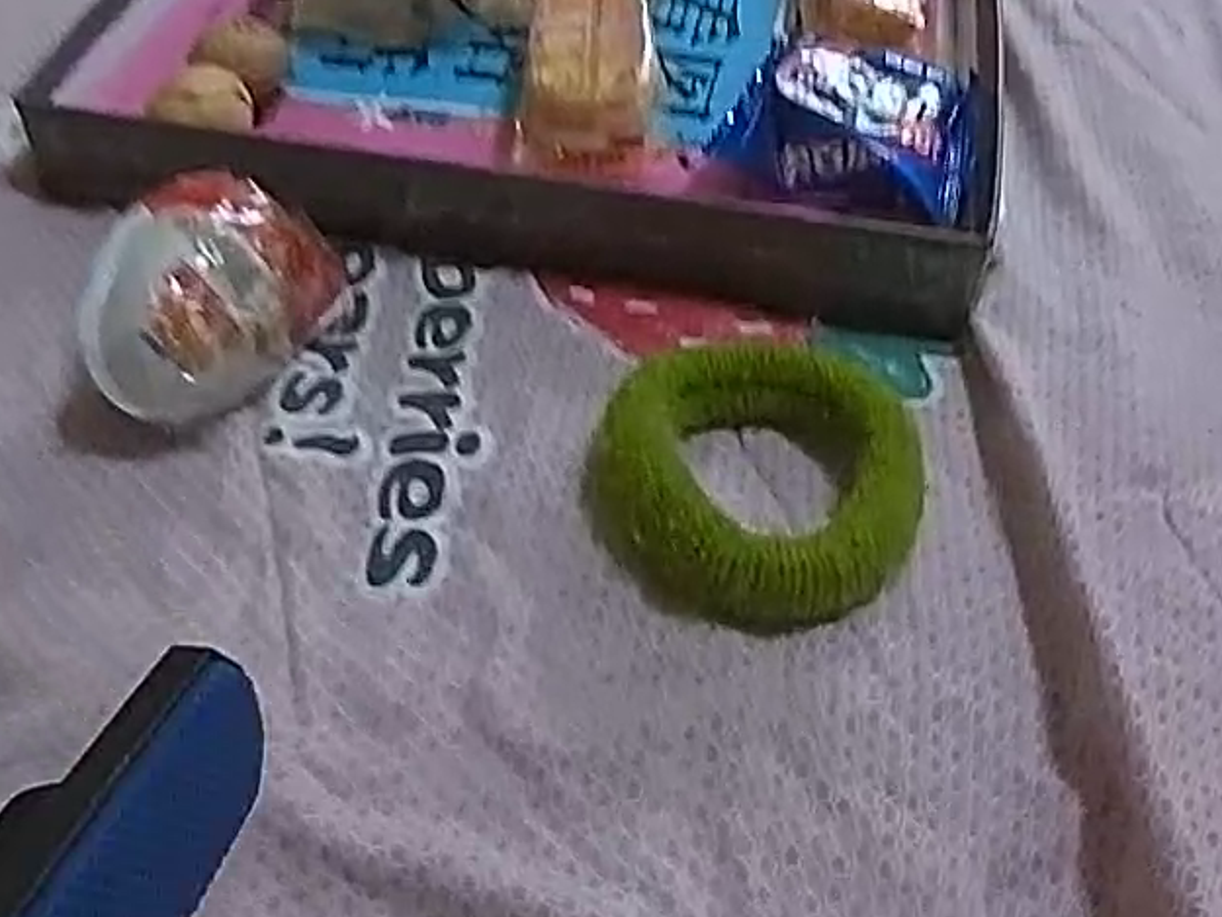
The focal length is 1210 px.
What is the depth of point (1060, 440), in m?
0.300
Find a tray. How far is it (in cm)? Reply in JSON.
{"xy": [419, 163], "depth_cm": 31.6}
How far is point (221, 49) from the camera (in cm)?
35.2
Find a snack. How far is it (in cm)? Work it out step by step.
Location: (593, 75)
Opposite edges: (524, 62), (657, 62)
Span in pixels = 657 - 524 = 133 px
Actual span ~ 4.1 cm
Distance from the camera = focal length * actual span / span in pixels = 1210 * 4.1 / 133 = 37.3 cm
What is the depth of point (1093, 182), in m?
0.383
